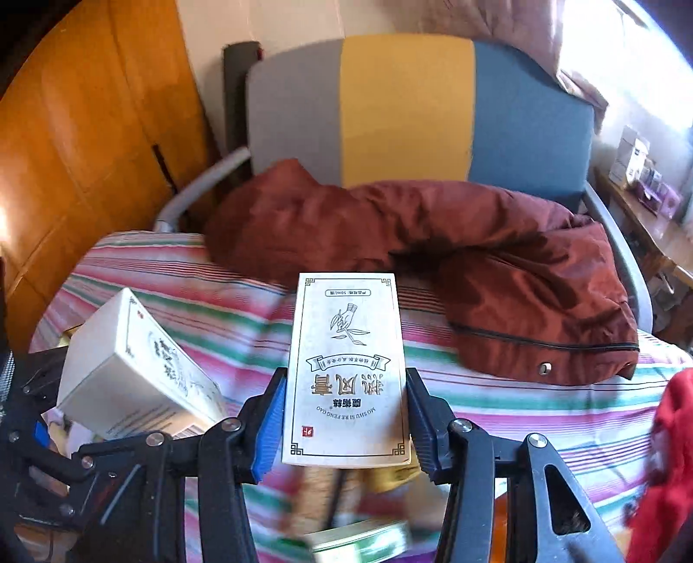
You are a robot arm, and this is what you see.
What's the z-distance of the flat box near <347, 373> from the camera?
10.8 centimeters
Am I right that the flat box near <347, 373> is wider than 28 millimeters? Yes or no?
yes
